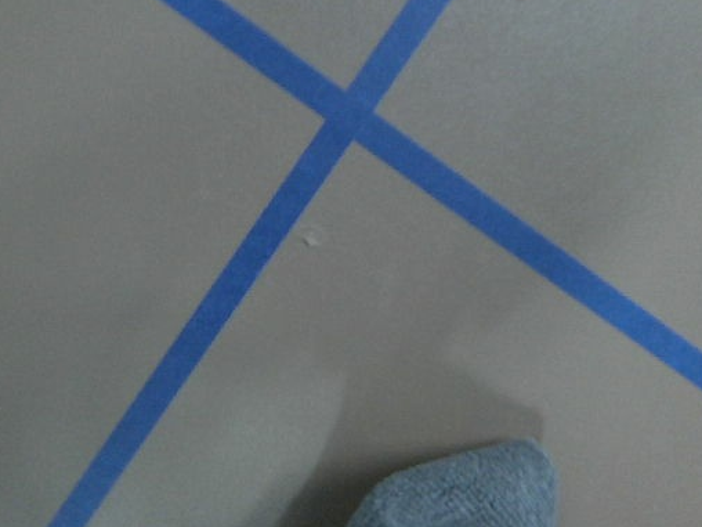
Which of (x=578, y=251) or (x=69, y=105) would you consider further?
(x=578, y=251)

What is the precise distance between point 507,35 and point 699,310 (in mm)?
109

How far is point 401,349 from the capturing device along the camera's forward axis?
0.206m

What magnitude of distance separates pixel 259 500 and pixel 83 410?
64 mm

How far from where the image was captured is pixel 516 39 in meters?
0.193

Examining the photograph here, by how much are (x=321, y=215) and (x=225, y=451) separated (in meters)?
0.083

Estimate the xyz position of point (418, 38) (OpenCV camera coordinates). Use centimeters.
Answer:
(2.0, -6.7, 19.0)

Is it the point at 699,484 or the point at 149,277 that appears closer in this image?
the point at 149,277

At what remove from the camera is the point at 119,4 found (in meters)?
0.180

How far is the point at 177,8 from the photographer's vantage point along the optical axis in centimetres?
18.1

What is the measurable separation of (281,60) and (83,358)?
0.360ft

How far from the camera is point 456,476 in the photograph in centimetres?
17.9

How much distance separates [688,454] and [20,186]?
0.233 m

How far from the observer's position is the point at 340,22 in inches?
7.35

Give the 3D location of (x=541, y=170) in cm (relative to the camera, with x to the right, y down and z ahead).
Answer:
(5.9, -2.9, 20.0)

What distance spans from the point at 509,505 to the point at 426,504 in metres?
0.024

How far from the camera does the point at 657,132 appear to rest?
20.2 cm

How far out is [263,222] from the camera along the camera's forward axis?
19.4 centimetres

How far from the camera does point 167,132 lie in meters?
0.187

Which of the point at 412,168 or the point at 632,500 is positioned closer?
the point at 412,168

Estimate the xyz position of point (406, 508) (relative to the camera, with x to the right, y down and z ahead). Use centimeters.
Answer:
(1.5, 6.6, 17.3)
